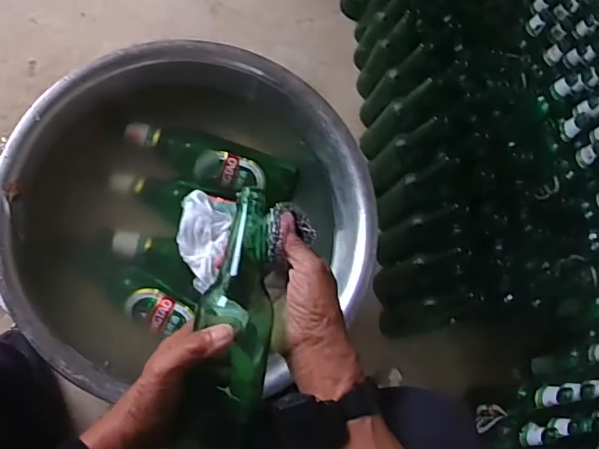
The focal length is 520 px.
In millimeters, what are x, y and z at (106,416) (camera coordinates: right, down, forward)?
(-147, 167, 390)

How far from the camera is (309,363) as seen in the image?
445mm

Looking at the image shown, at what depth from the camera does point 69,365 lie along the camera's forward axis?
51.0 centimetres

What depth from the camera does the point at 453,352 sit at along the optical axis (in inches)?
40.46

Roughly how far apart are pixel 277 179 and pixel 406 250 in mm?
376

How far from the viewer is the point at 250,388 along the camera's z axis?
1.468 feet

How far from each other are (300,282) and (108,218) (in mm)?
301

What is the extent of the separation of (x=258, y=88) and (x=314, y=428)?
0.44 m

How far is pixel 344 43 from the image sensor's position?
44.71 inches

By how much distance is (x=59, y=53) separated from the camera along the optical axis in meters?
0.91

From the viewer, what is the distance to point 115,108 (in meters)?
0.64

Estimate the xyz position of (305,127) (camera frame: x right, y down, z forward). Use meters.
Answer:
(0.009, -0.130, 0.692)

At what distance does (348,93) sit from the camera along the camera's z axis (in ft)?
3.62

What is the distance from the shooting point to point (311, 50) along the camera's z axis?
109.6 cm

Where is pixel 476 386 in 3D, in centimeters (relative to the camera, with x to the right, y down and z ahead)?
(37.1, 33.3, 97.1)
